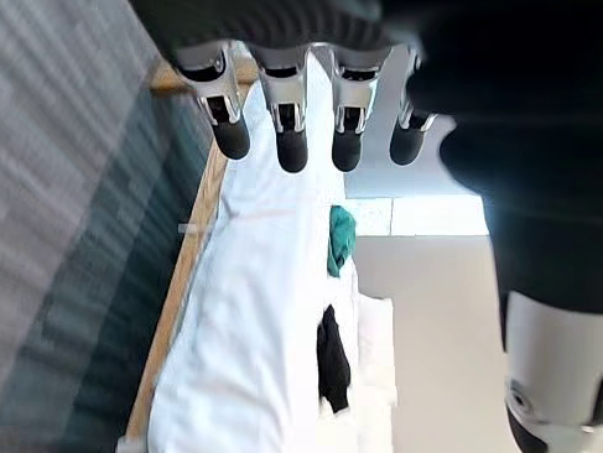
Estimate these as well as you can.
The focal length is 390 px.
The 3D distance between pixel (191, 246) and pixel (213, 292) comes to 16 cm.
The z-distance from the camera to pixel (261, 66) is 13 cm.
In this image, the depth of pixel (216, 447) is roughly 47 cm.
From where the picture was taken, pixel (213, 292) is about 61 cm away.
